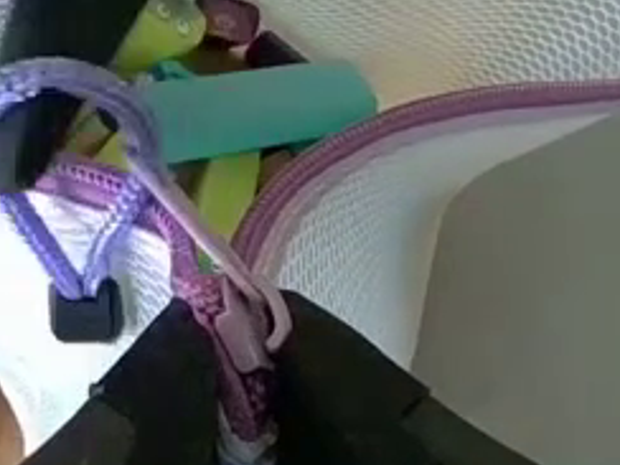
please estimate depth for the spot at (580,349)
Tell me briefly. About 31.4 centimetres from the camera.
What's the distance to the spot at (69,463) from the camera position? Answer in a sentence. That's 6.1 centimetres.
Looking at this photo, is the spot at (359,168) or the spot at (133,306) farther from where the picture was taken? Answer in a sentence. The spot at (359,168) is further.
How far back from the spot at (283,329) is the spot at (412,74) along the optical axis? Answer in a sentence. The spot at (412,74) is 10.6 centimetres farther back.
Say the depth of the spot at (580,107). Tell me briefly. Looks like 15.4 centimetres.
